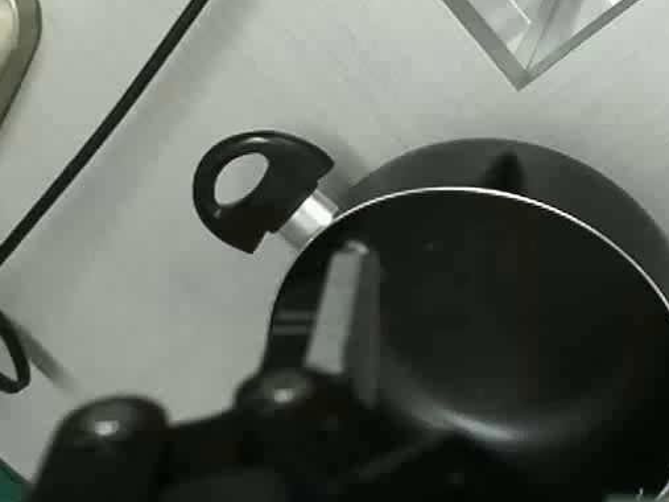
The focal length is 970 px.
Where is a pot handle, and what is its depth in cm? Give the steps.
Position in the image: (239, 221)
Edge pixels: (198, 215), (323, 152)
Size in the image = √((323 - 198)² + (215 - 152)²) = 140 px
Actual size ≈ 7.6 cm
Depth = focal length × actual size / size in the image = 970 × 7.6 / 140 = 52.7 cm
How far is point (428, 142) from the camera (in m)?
0.61
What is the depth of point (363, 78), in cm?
60.0
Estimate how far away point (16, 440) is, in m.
0.80
